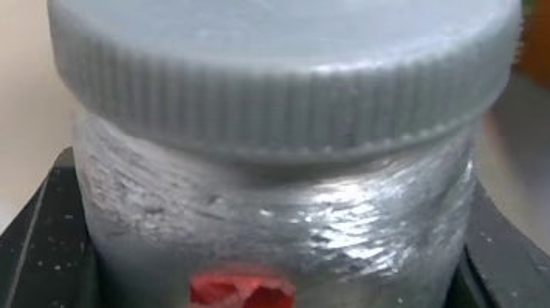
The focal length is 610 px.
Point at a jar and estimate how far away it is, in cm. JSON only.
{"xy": [206, 154], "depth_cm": 5.3}
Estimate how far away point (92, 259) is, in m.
0.068
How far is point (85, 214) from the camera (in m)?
0.069
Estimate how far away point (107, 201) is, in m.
0.062
